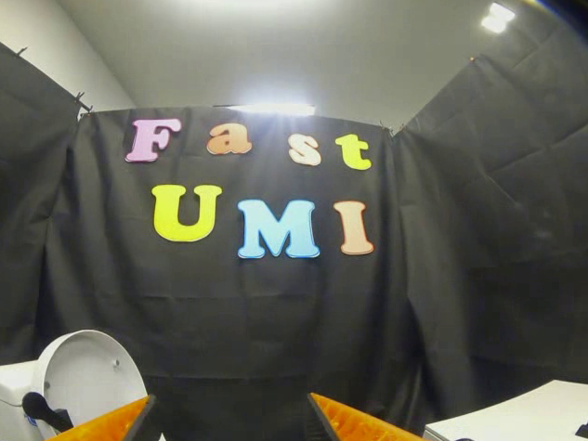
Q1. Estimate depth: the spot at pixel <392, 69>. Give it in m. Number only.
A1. 2.59

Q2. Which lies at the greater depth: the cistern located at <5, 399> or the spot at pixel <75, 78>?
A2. spot at pixel <75, 78>

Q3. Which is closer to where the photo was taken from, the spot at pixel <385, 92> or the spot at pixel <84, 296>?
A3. spot at pixel <84, 296>

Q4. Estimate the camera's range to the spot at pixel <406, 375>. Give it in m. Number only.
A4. 1.08

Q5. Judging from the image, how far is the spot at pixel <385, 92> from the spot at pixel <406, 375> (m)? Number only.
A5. 2.95

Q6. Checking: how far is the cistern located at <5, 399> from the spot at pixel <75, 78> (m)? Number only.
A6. 2.94

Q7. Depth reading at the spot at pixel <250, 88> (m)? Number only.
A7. 3.06

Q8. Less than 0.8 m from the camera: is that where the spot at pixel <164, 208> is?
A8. no

